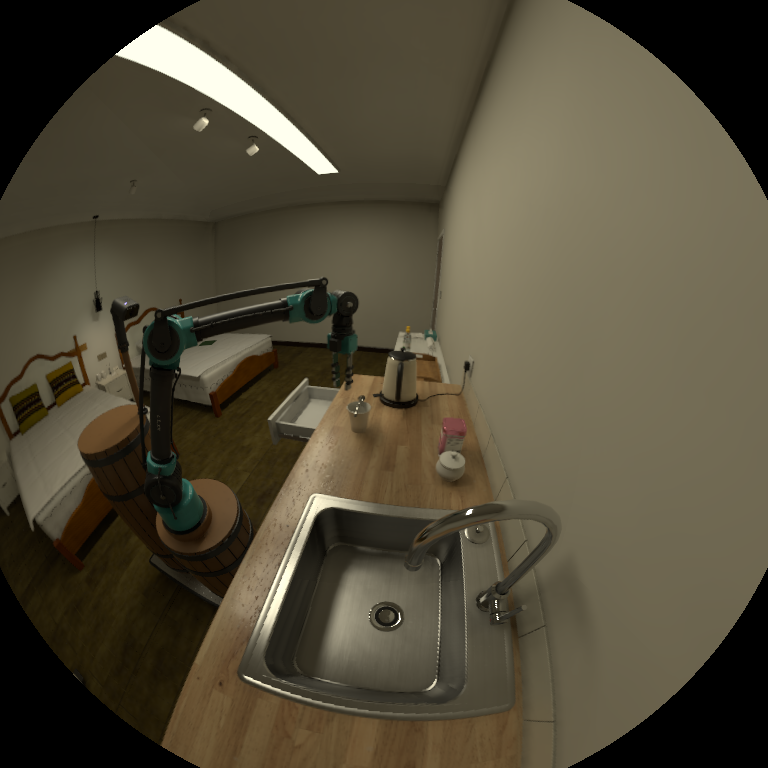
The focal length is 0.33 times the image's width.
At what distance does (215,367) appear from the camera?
2439mm

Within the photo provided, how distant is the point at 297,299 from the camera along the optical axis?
23.75 inches

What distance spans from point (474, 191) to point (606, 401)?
4.564 feet

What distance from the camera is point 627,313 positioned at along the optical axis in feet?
0.748

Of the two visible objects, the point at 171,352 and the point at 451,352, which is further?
the point at 451,352

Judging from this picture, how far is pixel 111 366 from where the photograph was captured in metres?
2.202

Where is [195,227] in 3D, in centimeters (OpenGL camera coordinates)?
(-359.3, 298.3, -330.2)

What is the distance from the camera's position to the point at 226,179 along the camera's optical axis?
189.0 cm

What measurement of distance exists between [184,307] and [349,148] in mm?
2343

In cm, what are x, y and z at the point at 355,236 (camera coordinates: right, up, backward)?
(-47.5, 245.8, -377.3)

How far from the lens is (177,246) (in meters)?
3.039

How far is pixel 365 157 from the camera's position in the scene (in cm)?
184.1

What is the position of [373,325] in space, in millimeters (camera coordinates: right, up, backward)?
(-184, 1024, -4407)

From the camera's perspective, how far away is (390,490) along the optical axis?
68.6 centimetres

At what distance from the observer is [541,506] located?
0.739ft

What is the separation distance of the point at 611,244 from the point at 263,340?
379.7 centimetres

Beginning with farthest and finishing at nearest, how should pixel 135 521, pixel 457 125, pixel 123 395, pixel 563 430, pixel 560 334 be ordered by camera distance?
pixel 123 395 > pixel 457 125 > pixel 135 521 > pixel 560 334 > pixel 563 430

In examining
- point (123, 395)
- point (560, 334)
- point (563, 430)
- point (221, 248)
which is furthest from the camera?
point (221, 248)

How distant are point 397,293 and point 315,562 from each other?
13.473 ft

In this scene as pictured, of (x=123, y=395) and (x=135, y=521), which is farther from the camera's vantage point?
(x=123, y=395)

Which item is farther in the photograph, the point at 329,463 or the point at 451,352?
the point at 451,352

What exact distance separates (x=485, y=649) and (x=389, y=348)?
4422 millimetres

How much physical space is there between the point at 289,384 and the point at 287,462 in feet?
4.992
